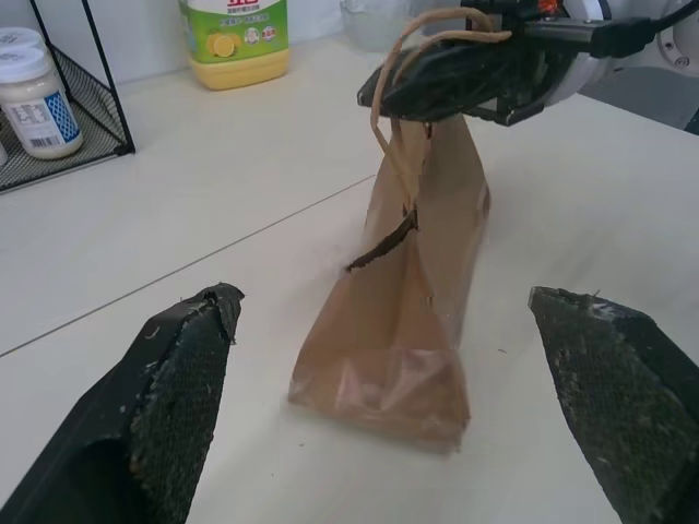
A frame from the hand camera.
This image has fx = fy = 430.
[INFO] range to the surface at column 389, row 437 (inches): 9.9
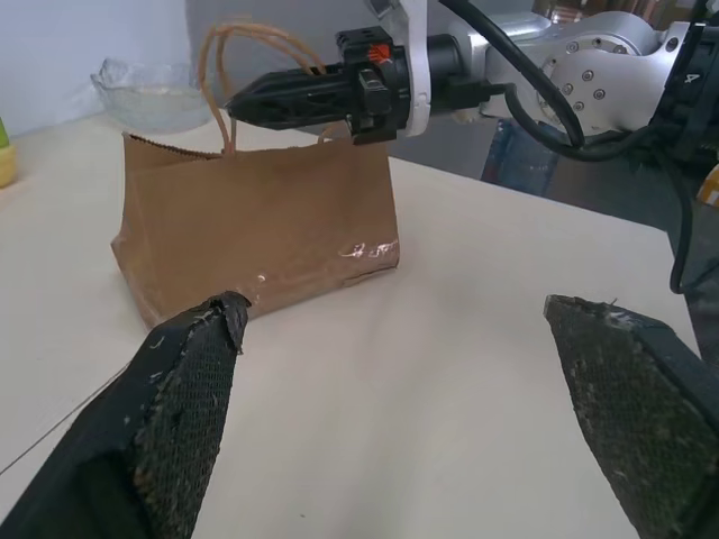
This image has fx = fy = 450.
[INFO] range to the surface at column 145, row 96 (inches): 22.7
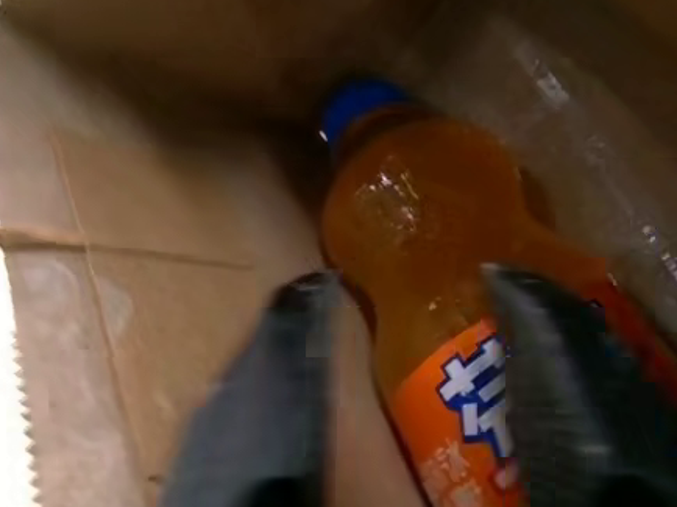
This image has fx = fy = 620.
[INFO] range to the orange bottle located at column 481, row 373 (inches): 4.2
